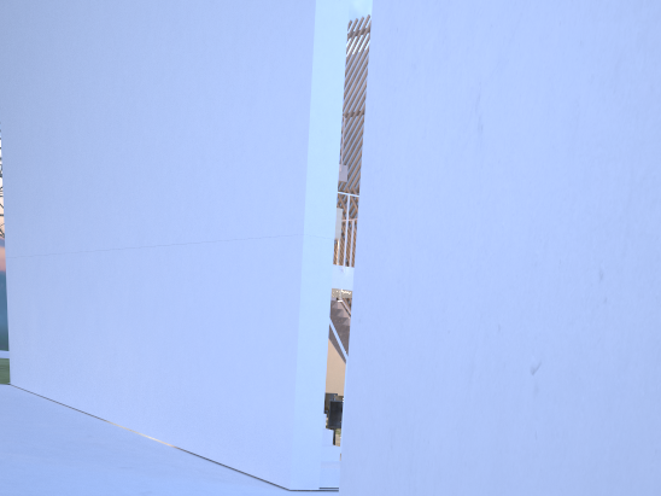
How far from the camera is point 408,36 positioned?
128 cm

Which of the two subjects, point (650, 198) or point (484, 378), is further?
point (484, 378)

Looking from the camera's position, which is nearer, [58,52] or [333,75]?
[333,75]

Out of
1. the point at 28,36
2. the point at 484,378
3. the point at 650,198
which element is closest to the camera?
the point at 650,198

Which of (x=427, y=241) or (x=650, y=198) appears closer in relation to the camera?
(x=650, y=198)

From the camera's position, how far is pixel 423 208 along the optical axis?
121 cm

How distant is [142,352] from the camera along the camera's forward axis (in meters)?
8.35

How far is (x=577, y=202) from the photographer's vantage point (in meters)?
0.99

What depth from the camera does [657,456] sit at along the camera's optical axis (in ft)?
2.75

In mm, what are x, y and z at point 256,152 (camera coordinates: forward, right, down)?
(6640, -422, -492)

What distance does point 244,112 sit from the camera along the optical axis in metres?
6.84

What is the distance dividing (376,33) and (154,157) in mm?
7014

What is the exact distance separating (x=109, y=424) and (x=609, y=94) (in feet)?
27.7

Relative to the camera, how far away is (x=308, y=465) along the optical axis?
19.6 feet

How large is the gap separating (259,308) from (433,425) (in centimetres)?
534

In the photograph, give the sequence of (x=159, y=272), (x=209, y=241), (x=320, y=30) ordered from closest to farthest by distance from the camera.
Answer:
(x=320, y=30) → (x=209, y=241) → (x=159, y=272)

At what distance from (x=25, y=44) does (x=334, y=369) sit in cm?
420

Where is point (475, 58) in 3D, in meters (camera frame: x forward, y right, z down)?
(1.16, 0.15, -0.17)

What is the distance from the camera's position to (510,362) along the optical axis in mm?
1037

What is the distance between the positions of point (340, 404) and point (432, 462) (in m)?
7.01

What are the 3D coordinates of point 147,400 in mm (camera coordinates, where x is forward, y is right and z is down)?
(8212, -1452, 1117)

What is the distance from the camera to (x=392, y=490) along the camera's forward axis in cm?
120

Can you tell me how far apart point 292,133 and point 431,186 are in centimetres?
505
